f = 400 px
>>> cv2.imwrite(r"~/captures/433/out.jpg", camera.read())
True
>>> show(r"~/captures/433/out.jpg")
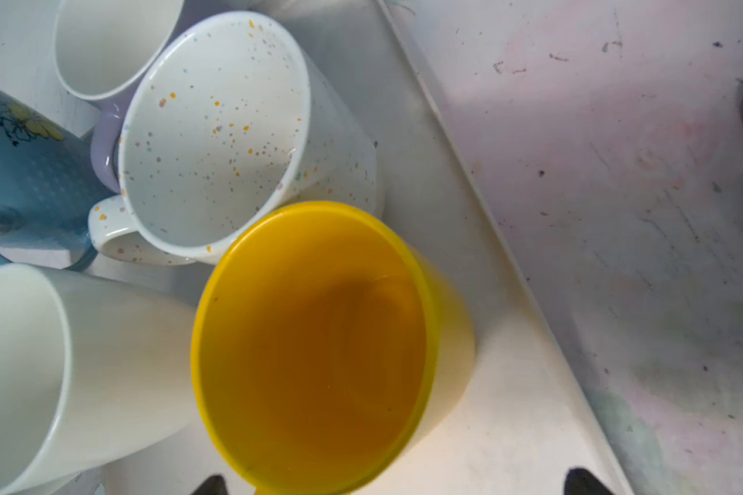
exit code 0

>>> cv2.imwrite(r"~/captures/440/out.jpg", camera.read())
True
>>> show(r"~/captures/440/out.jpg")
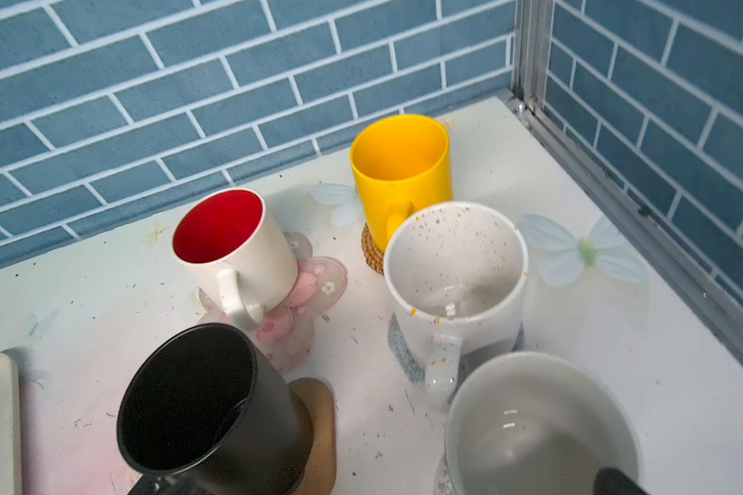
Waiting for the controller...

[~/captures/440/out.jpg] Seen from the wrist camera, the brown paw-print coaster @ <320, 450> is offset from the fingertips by 51 millimetres to the left.
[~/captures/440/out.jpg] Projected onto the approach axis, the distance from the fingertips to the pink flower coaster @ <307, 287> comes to 270 millimetres.
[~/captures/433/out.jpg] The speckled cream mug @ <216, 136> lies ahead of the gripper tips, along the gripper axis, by 133 millimetres.
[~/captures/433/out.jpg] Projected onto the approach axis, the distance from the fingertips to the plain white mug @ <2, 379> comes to 67 millimetres.
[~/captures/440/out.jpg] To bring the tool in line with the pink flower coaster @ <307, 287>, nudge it left.
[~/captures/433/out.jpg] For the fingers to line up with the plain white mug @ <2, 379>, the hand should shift 168 millimetres to the left.
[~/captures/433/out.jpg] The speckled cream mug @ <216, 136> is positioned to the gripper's left.
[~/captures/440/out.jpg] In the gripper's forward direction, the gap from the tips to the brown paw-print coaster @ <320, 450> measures 138 millimetres.
